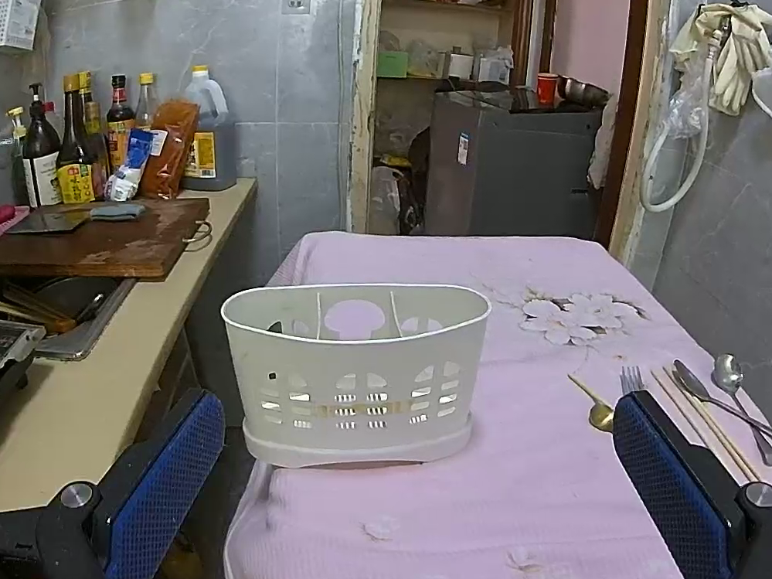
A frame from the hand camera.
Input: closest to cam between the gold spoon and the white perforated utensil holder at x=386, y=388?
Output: white perforated utensil holder
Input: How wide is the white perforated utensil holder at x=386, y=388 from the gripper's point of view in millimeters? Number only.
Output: 173
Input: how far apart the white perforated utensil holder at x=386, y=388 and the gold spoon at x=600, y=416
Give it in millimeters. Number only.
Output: 214
